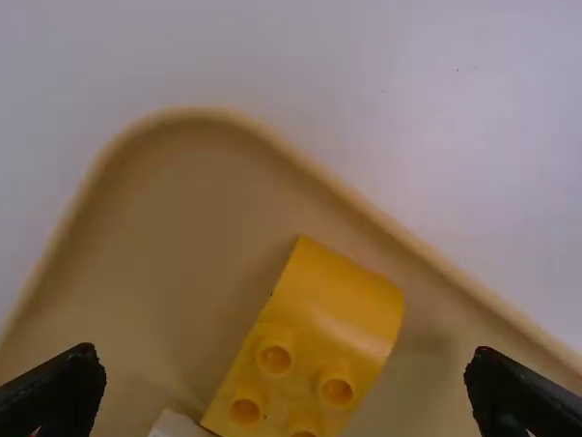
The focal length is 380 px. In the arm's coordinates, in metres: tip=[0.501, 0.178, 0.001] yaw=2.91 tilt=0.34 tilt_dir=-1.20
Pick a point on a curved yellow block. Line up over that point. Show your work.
Curved yellow block: at (317, 347)
Spot straight below the gripper: (283, 366)
Gap right in the image ≈ 0.009 m
Gap up in the image ≈ 0.007 m
Image right, in the arm's axes = (cos(yaw), sin(yaw)) = (cos(2.91), sin(2.91)) = (-0.973, 0.230)
Image up, in the arm's axes = (-sin(yaw), cos(yaw)) = (-0.230, -0.973)
Move = gap right × image right + gap up × image up = 0.009 × (-0.973, 0.230) + 0.007 × (-0.230, -0.973) = (-0.010, -0.005) m
New position = tip + move = (0.501, 0.178) + (-0.010, -0.005) = (0.491, 0.173) m
Distance to move = √((-0.010)² + (-0.005)²) = 0.011 m
Lined up already (within 0.02 m)? 0.011 < 0.02, so yes
